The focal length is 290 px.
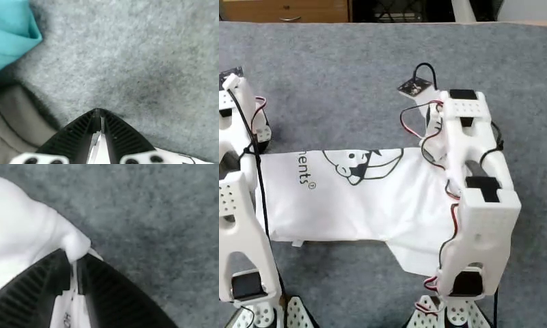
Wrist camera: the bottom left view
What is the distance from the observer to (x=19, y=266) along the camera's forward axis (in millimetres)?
126

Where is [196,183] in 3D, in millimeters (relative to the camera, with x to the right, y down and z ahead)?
(32, -23, 109)

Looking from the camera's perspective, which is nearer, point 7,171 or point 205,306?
point 7,171

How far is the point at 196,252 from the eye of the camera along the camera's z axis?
125 millimetres

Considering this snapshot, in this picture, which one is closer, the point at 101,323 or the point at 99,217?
the point at 101,323

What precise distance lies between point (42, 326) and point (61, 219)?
0.041 m

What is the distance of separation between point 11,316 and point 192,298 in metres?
0.082

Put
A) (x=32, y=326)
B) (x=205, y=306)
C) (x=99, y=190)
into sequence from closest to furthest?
(x=32, y=326)
(x=99, y=190)
(x=205, y=306)

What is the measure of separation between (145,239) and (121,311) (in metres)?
0.036

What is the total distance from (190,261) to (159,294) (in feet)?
0.069

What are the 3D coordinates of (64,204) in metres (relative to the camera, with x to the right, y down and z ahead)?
(-0.017, -0.016, 0.112)

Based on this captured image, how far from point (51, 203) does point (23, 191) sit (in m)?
0.012

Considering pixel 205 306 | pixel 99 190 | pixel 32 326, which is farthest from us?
pixel 205 306

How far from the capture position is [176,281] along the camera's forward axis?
5.25 inches

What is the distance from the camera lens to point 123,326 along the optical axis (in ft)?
0.295

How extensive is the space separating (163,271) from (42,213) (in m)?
0.057

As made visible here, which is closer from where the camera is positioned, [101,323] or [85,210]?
[101,323]

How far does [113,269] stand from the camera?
0.116 metres

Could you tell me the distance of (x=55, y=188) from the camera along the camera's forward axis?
0.109 meters

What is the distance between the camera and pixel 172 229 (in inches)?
4.69

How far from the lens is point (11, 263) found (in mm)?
125

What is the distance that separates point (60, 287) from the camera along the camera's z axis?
121 mm

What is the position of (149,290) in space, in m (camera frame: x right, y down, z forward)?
(0.018, 0.020, 0.136)
